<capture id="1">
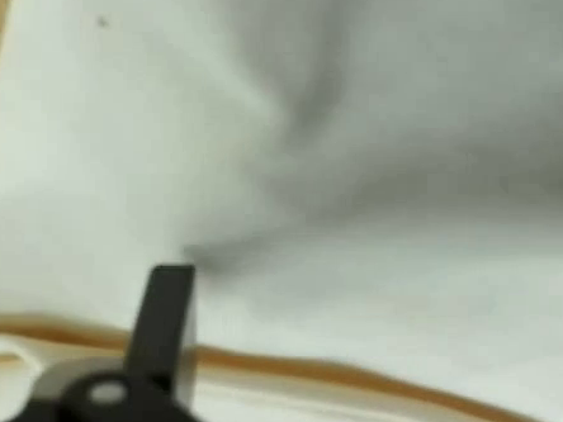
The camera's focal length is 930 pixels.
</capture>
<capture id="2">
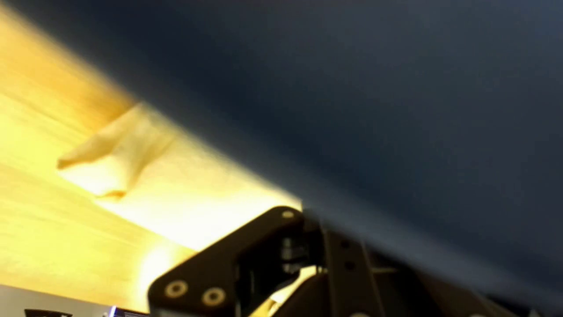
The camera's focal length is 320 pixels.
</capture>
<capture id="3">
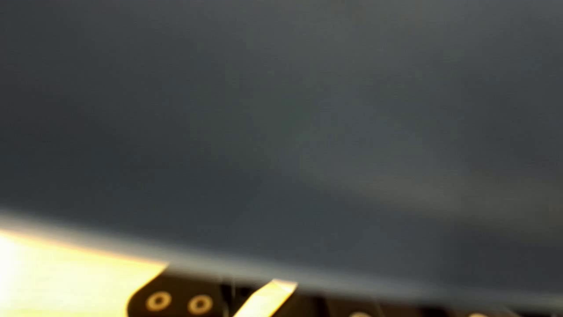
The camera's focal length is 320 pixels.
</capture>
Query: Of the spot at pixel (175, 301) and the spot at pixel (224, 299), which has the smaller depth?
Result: spot at pixel (175, 301)
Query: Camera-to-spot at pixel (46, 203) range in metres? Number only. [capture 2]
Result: 0.176
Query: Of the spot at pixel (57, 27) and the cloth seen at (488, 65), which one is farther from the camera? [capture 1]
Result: spot at pixel (57, 27)
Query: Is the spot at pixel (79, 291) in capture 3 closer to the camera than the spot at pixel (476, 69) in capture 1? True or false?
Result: False.
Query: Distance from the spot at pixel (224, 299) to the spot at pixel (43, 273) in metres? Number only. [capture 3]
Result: 0.163
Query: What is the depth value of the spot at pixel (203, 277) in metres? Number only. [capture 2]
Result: 0.088
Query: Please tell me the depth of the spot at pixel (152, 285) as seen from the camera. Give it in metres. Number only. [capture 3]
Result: 0.084
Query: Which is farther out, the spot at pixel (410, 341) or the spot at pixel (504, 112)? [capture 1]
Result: spot at pixel (410, 341)
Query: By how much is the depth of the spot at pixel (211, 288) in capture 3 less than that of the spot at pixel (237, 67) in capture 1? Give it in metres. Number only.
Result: 0.039
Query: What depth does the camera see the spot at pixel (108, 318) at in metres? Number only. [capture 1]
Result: 0.186
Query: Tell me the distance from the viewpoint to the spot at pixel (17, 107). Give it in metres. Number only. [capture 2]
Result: 0.132
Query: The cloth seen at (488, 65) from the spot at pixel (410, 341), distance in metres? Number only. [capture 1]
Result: 0.070
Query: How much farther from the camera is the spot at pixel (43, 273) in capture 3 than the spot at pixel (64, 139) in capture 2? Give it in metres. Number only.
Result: 0.054
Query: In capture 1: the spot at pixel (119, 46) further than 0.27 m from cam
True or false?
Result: False.
